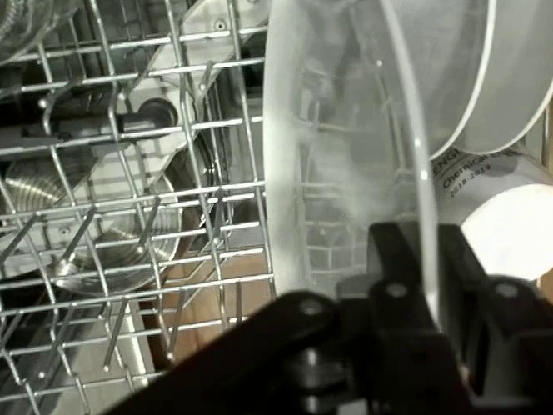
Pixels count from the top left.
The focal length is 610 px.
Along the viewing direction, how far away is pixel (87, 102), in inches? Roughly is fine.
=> 17in.
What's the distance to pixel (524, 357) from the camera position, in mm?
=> 101mm.
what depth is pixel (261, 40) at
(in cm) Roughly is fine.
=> 44cm.
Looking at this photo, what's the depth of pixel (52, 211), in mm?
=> 466mm.
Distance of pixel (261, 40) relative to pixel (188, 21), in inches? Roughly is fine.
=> 2in.
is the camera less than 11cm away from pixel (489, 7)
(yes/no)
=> No.
